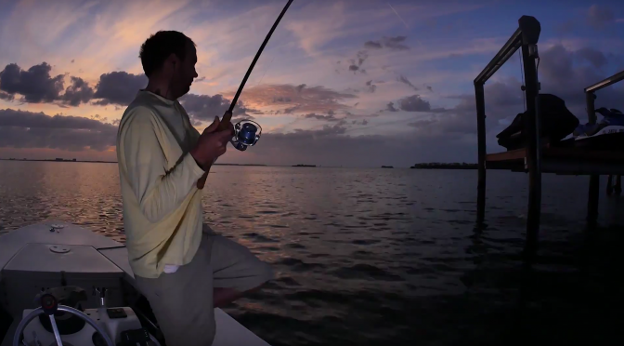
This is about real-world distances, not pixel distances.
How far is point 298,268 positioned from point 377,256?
222 cm

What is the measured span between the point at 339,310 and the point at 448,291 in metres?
2.12

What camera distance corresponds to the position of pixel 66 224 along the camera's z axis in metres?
6.54

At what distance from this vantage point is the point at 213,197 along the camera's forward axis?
2588cm

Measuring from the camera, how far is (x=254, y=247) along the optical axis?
1127 centimetres

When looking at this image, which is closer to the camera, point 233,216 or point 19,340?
point 19,340

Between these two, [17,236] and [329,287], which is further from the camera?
[329,287]

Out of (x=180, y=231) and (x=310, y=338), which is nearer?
(x=180, y=231)

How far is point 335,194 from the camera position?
30453 mm

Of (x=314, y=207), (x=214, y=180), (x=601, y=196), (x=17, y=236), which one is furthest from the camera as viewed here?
(x=214, y=180)

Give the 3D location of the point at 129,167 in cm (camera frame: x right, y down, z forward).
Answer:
(-85, -2, 203)

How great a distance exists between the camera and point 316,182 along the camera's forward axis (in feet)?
173

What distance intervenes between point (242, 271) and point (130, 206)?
84 centimetres

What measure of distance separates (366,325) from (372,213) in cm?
1327

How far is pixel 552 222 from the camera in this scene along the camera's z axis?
16203 millimetres

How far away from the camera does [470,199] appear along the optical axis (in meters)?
27.8

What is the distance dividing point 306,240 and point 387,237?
8.06ft

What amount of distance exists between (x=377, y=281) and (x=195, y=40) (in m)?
6.40

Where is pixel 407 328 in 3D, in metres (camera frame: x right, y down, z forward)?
(1.28, 2.09, 5.84)

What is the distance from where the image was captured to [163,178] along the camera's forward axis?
200 centimetres

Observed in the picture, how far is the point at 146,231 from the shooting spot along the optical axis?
2.16 metres

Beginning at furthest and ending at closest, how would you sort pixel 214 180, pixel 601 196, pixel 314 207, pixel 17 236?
pixel 214 180, pixel 601 196, pixel 314 207, pixel 17 236

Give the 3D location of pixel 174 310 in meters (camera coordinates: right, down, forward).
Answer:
(-0.71, 0.71, 2.25)
